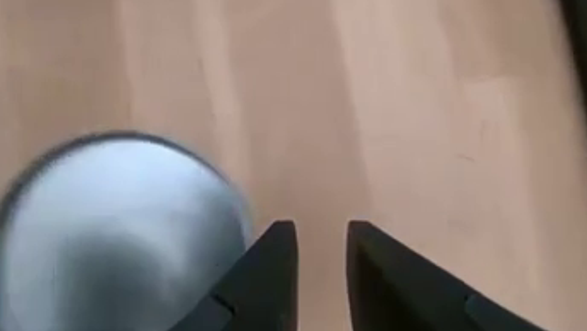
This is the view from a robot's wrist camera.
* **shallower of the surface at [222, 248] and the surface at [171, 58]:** the surface at [222, 248]
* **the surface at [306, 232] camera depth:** 0.235 m
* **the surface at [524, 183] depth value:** 0.245 m
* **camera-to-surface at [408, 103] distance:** 0.245 m
